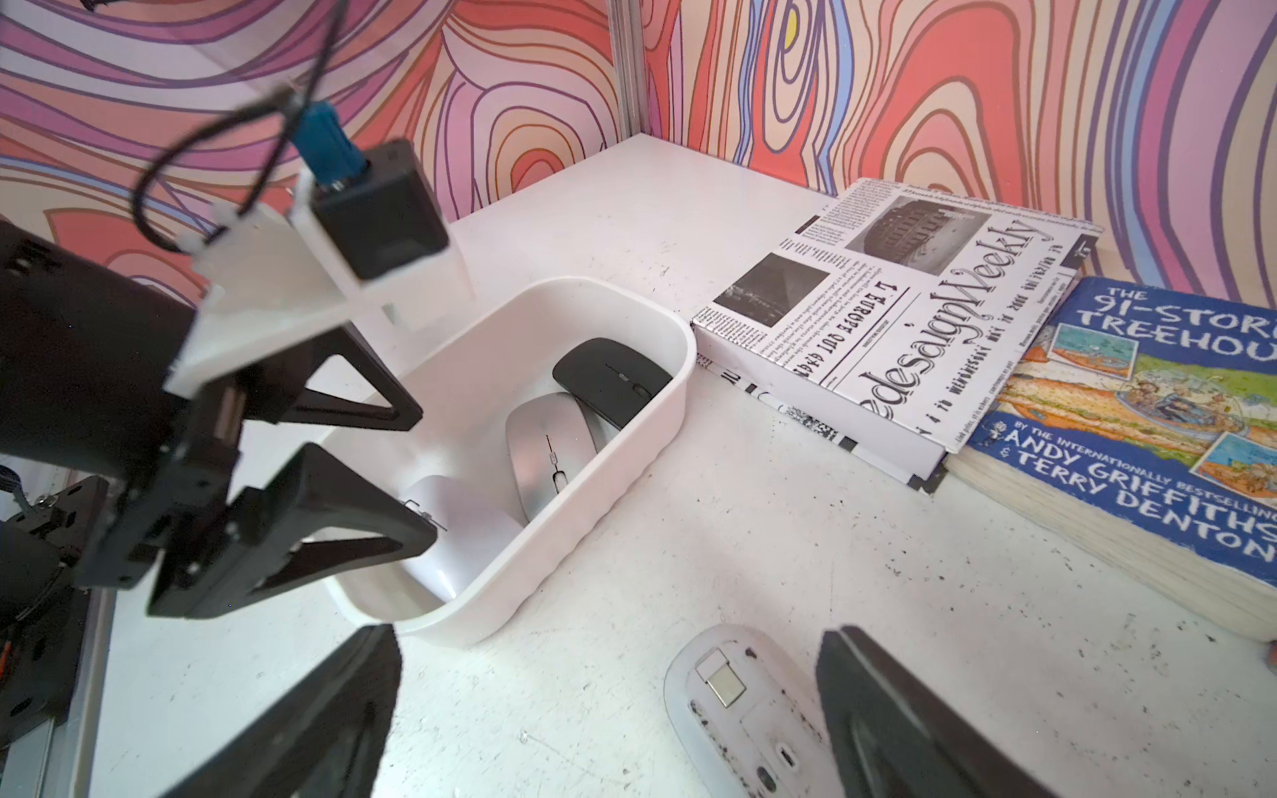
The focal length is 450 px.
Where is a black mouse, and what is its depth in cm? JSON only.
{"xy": [605, 372], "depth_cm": 34.4}
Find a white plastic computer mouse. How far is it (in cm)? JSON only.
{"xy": [547, 433], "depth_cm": 30.9}
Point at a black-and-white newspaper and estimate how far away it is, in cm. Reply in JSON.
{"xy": [898, 303], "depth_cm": 31.8}
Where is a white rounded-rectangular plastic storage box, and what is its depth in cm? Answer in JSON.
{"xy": [485, 372], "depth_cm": 37.3}
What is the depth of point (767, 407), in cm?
32.8
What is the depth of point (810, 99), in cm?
50.7
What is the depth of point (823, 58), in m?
0.48
